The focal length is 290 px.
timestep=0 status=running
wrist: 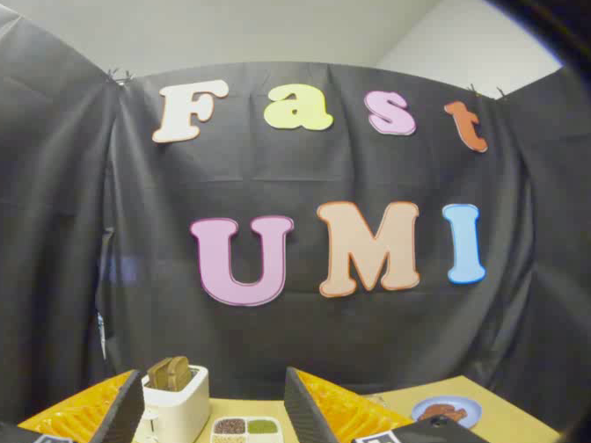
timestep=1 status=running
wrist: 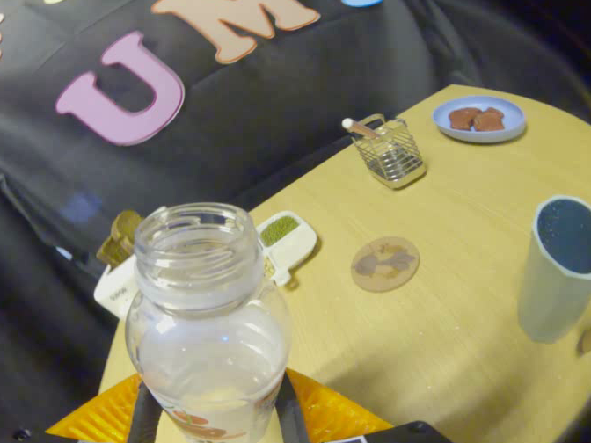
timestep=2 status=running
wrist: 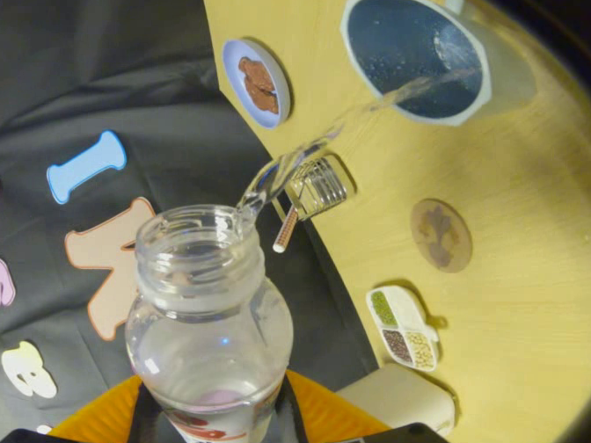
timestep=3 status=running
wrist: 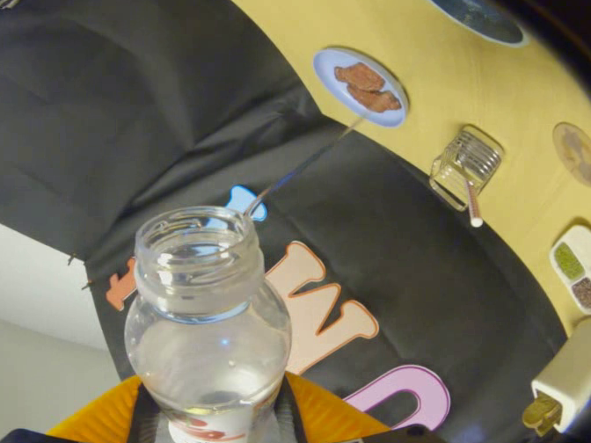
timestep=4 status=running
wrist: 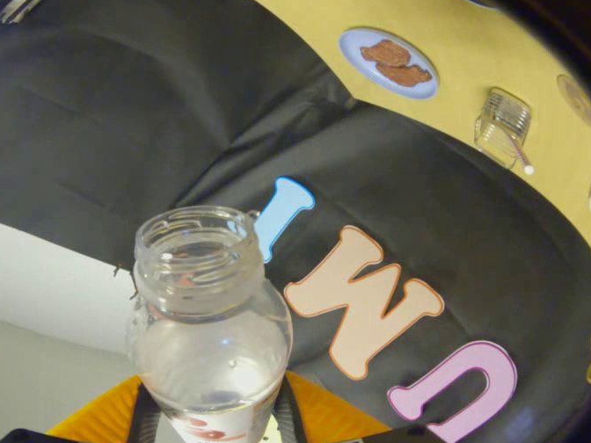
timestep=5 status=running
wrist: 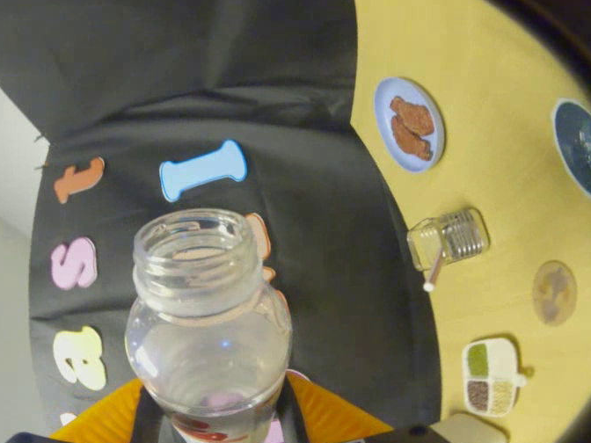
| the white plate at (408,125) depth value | 20.0 inches. |
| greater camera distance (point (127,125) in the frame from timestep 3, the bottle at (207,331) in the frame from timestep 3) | Point (127,125) in the frame from timestep 3. |
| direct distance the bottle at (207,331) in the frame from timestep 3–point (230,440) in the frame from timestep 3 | 3.3 inches. |
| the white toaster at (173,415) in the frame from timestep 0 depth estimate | 13.8 inches. |
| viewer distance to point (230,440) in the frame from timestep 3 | 3.9 inches. |
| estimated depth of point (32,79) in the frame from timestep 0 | 18.8 inches. |
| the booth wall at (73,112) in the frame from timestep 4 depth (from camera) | 30.0 inches. |
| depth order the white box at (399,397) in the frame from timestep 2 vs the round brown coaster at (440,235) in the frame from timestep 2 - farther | The white box. |
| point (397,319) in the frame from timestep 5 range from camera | 26.0 inches. |
